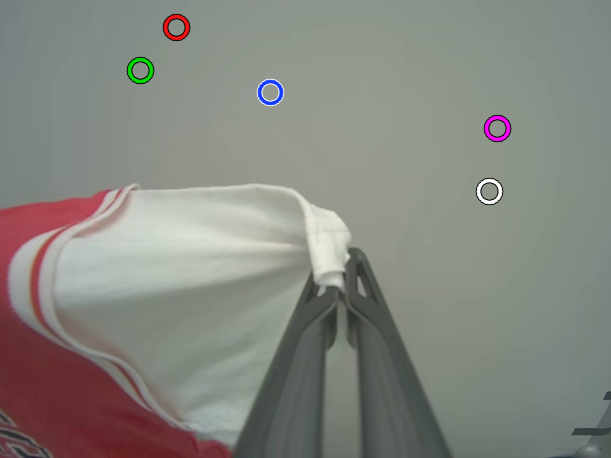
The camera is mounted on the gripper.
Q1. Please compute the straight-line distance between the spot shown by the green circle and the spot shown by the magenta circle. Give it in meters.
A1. Approximately 0.392 metres.

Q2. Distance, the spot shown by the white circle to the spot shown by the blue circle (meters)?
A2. Approximately 0.274 metres.

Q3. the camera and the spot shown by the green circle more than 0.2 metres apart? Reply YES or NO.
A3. YES.

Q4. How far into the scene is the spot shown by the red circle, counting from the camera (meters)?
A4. Approximately 0.325 metres.

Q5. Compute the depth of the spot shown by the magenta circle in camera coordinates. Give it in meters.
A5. Approximately 0.322 metres.

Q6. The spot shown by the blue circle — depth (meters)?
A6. Approximately 0.337 metres.

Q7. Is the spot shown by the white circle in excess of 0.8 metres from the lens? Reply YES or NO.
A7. NO.

